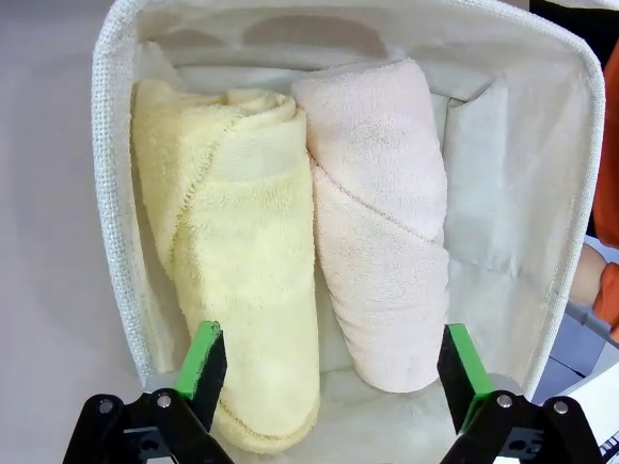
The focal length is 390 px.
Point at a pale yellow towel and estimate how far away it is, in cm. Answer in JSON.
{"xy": [224, 160], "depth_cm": 14.3}
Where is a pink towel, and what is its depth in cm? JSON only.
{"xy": [374, 140], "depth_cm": 17.7}
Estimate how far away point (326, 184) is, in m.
0.187
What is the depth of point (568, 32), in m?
0.138
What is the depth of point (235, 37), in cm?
17.2
